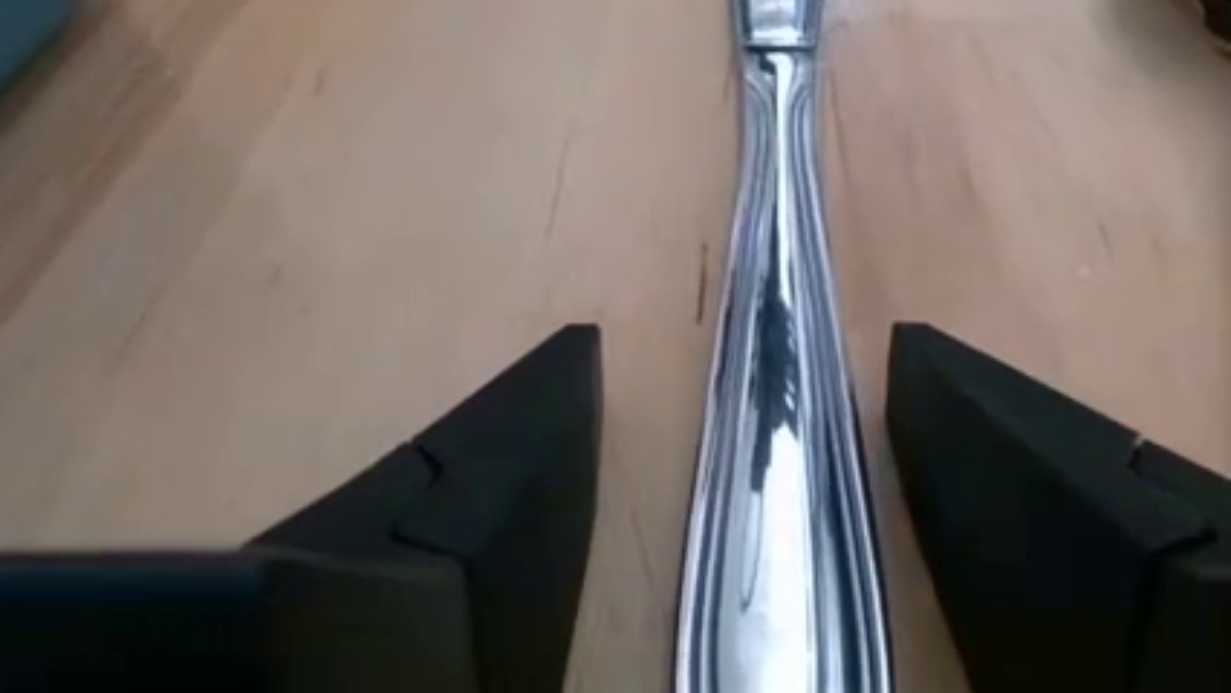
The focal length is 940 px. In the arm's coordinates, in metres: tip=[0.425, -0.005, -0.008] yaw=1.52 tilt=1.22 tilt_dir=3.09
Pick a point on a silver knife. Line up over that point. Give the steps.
Silver knife: pixel (764, 287)
Where the gripper would land: (750, 373)
Offset right in the image ≈ 0.003 m
Offset up in the image ≈ 0.012 m
Image right, in the arm's axes = (cos(yaw), sin(yaw)) = (cos(1.52), sin(1.52)) = (0.051, 0.999)
Image up, in the arm's axes = (-sin(yaw), cos(yaw)) = (-0.999, 0.051)
Move = offset right · image right + offset up · image up = 0.003 · (0.051, 0.999) + 0.012 · (-0.999, 0.051) = (-0.012, 0.004) m
Target = tip + move = (0.425, -0.005) + (-0.012, 0.004) = (0.413, -0.001) m
Distance to move = √((-0.012)² + 0.004²) = 0.013 m
Lined up already (within 0.02 m)? 0.013 < 0.02, so yes
